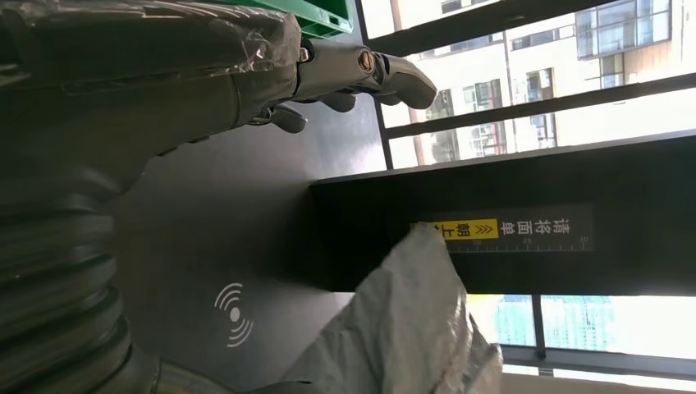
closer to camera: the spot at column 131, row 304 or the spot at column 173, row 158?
the spot at column 131, row 304
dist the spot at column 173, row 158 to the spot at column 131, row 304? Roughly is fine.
around 4 inches
